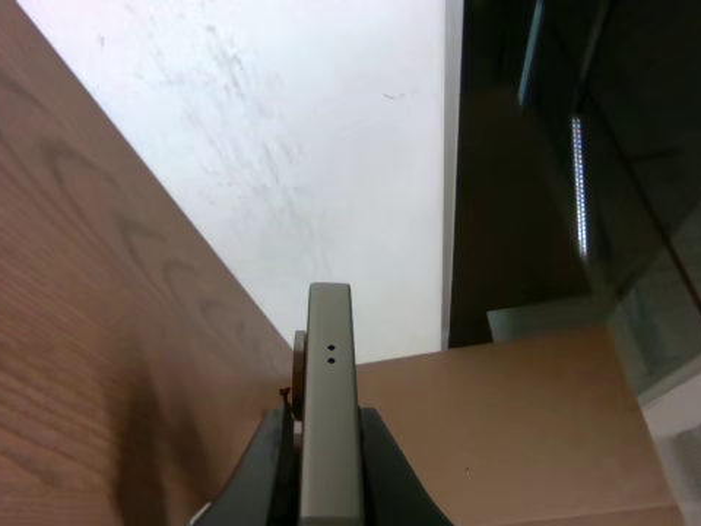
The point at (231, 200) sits 64 cm from the camera.
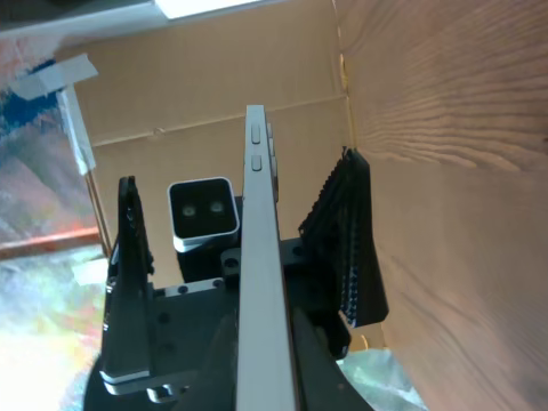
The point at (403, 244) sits 63 cm from the camera.
